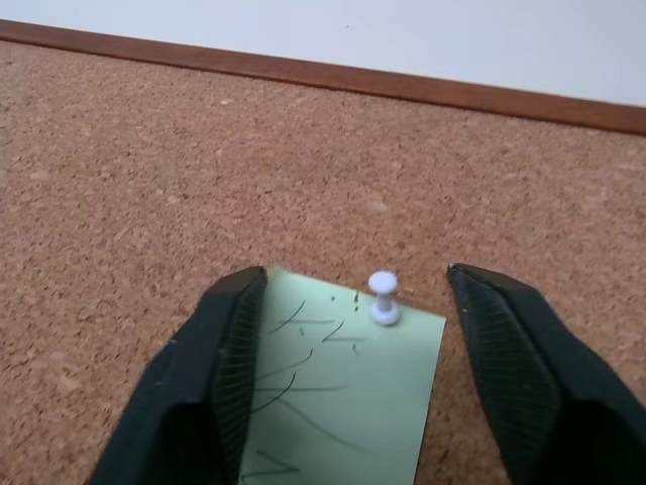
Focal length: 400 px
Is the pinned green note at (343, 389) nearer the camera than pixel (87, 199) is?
yes
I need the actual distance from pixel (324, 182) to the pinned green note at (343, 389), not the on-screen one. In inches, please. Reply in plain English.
Roughly 2.7 inches in a straight line.
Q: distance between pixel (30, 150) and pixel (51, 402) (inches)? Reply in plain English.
Around 4.1 inches.
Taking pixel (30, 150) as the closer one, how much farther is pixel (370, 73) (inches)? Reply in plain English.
1.0 inches more distance.
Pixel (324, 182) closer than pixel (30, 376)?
no
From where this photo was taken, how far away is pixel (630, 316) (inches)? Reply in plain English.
I'd estimate 3.9 inches.
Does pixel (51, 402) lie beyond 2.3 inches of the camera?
yes
